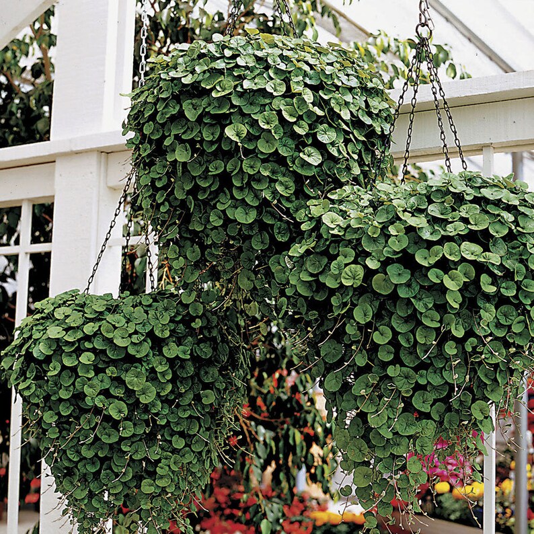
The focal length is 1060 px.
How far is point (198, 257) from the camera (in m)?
1.938
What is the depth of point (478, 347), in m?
1.704
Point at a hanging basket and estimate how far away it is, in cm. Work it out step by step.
Position in the image: (248, 151)
Opposite edges: (169, 270), (333, 46)
Size in the image = sqrt((333 - 169)^2 + (270 - 46)^2) = 278 px
Real size ≈ 49.6 cm
Distance = focal length * real size / size in the image = 1060 * 49.6 / 278 = 189.1 cm
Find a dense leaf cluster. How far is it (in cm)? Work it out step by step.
Position in the image: (416, 317)
Opposite edges: (384, 514), (438, 177)
Size in the image = sqrt((438 - 384)^2 + (514 - 177)^2) = 341 px
Real size ≈ 55.8 cm
Distance = focal length * real size / size in the image = 1060 * 55.8 / 341 = 173.5 cm
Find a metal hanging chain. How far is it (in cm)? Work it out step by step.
Position in the image: (130, 175)
Opposite edges: (120, 290), (146, 0)
Size in the image = sqrt((146 - 120)^2 + (290 - 0)^2) = 291 px
Real size ≈ 62.0 cm
Distance = focal length * real size / size in the image = 1060 * 62.0 / 291 = 225.8 cm
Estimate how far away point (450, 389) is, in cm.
174.1
